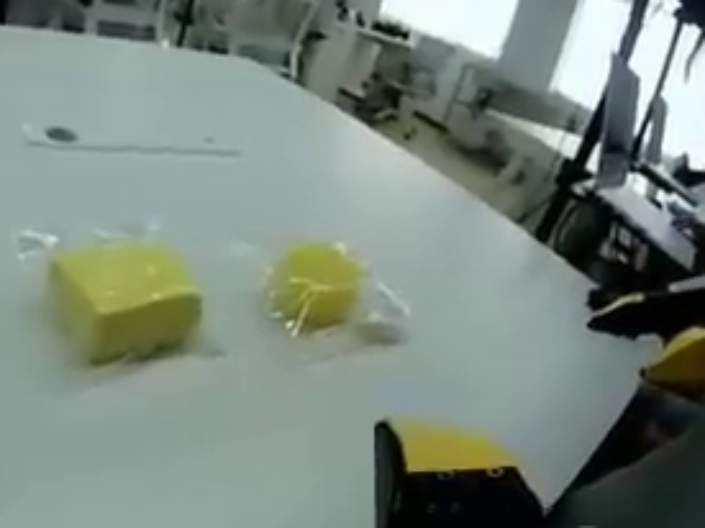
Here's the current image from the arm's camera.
[INFO] the square block at column 126, row 296 or the wrapped block at column 316, row 283 farther away: the wrapped block
[INFO] which farther pixel column 273, row 90 vs pixel column 283, row 452: pixel column 273, row 90
[INFO] closest to lens, pixel column 411, row 280 or pixel column 239, row 24: pixel column 411, row 280
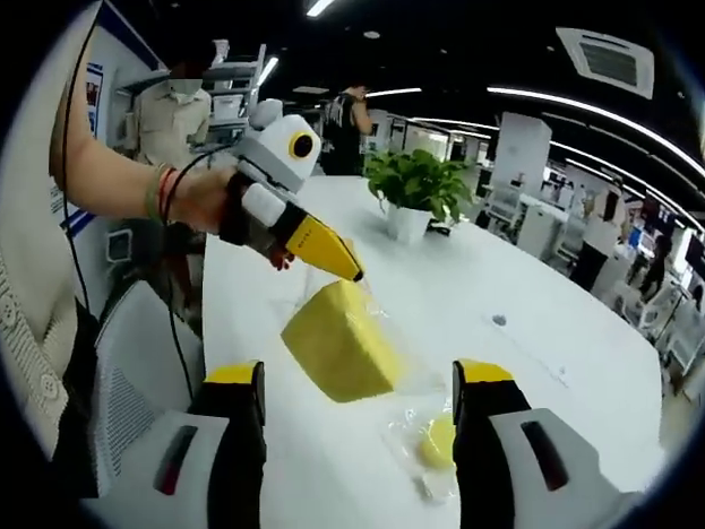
[INFO] the large yellow silicone block at column 340, row 345 or the potted green plant at column 410, row 190 farther away: the potted green plant
[INFO] which farther pixel column 441, row 182 vs pixel column 225, row 424: pixel column 441, row 182
[INFO] closest to lens, the white table at column 538, row 332 or pixel column 457, row 147: the white table at column 538, row 332
